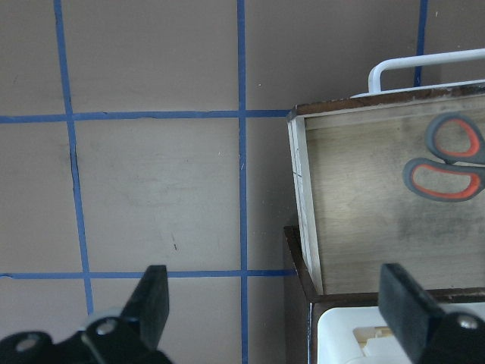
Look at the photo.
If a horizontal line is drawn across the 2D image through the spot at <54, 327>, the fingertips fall above it.
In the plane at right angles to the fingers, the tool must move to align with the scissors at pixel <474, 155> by 23.0 cm right and 1.8 cm up.
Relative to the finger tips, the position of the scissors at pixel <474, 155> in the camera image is higher.
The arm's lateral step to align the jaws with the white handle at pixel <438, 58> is 16.7 cm right.
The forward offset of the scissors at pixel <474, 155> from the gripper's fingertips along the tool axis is 24.2 cm.
